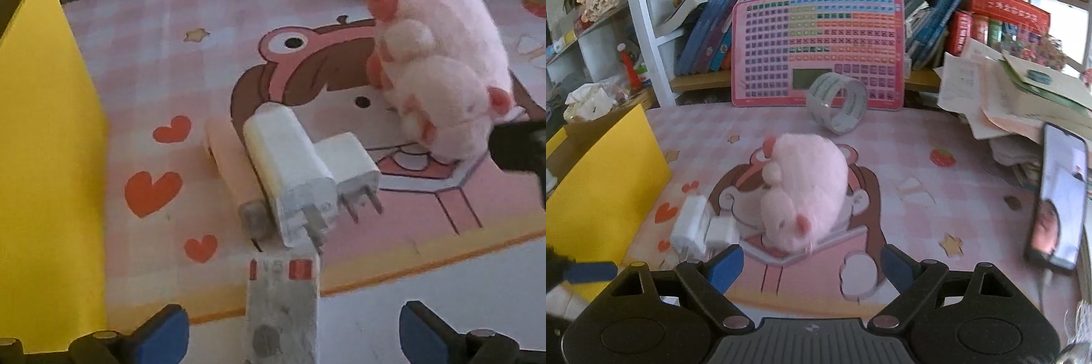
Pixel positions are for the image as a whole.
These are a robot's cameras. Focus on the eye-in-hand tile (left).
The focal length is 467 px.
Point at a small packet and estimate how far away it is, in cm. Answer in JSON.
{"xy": [281, 320], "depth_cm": 18.4}
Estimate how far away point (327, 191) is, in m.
0.20
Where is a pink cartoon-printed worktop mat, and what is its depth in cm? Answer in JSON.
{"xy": [483, 268], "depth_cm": 20.9}
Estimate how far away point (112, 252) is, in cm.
22.8
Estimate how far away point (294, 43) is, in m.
0.33
